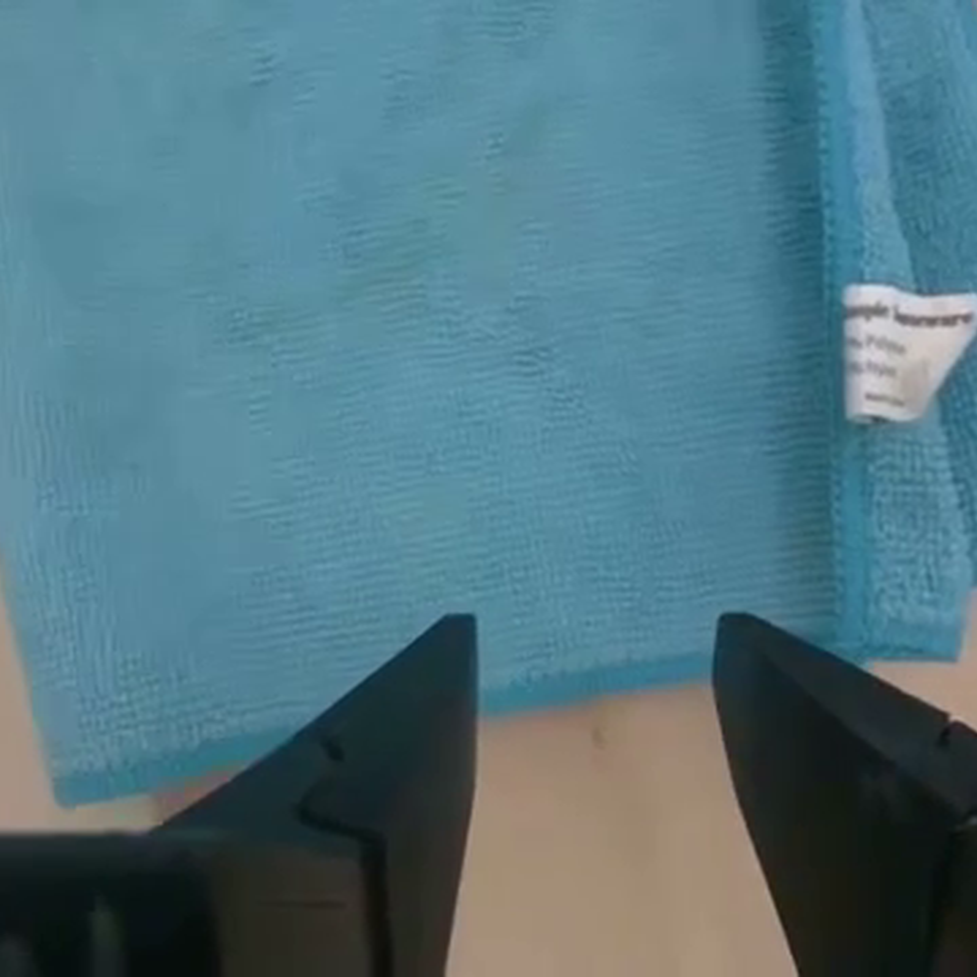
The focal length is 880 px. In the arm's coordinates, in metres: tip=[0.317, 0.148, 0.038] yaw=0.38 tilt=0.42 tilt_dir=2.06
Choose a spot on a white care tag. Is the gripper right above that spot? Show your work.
White care tag: pixel (905, 346)
Spot straight below the gripper: (585, 611)
Offset right in the image: about 0.055 m
Offset up in the image: about 0.046 m
Image right, in the arm's axes = (cos(yaw), sin(yaw)) = (cos(0.38), sin(0.38)) = (0.929, 0.371)
Image up, in the arm's axes = (-sin(yaw), cos(yaw)) = (-0.371, 0.929)
Move = offset right * image right + offset up * image up = 0.055 * (0.929, 0.371) + 0.046 * (-0.371, 0.929) = (0.034, 0.063) m
New position = tip + move = (0.317, 0.148) + (0.034, 0.063) = (0.351, 0.211) m
Distance to move = sqrt(0.034^2 + 0.063^2) = 0.072 m
Lined up (within 0.02 m)? 0.072 >= 0.02, so no
